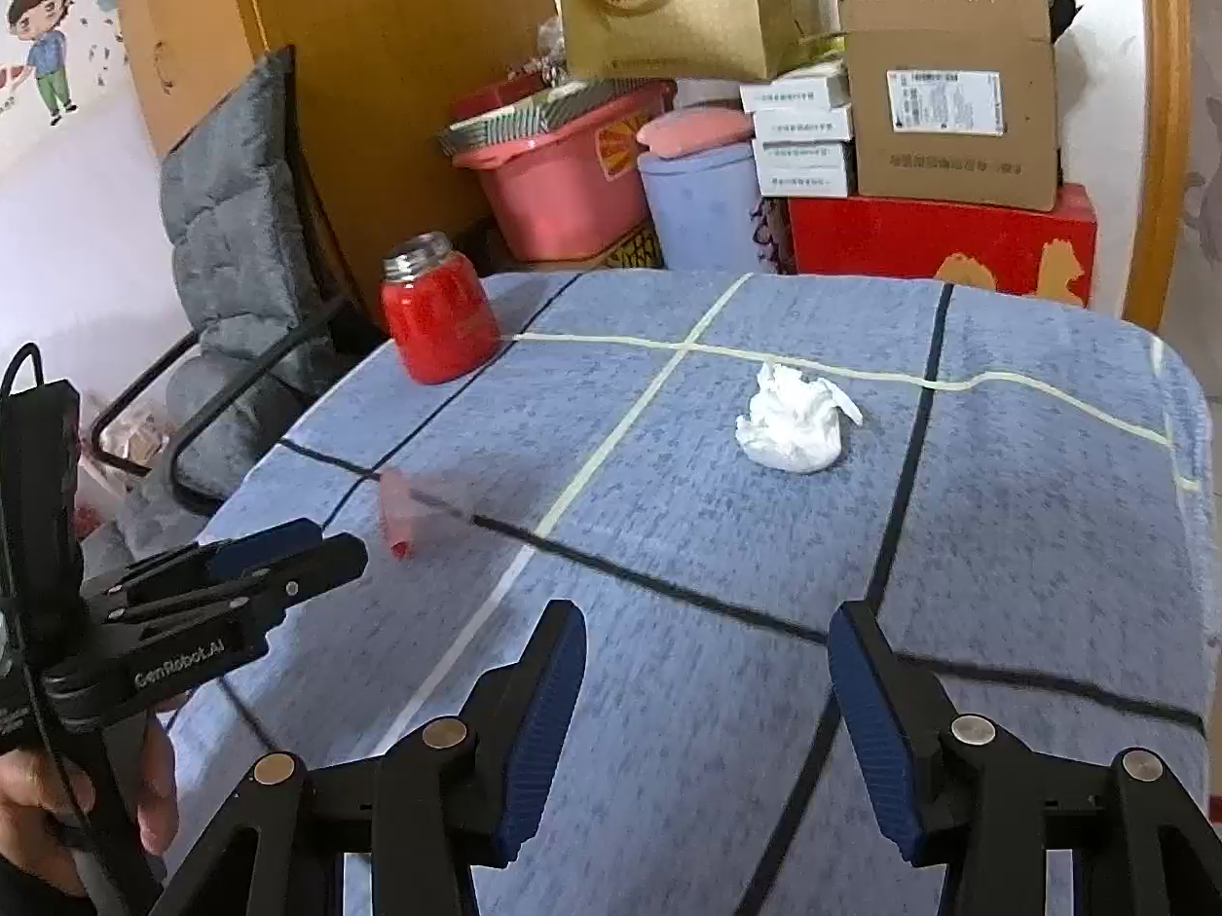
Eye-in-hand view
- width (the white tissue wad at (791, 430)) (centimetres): 5
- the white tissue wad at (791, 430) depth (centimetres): 27
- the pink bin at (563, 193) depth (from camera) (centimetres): 74
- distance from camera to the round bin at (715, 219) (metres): 0.76
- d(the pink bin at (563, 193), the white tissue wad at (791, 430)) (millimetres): 636
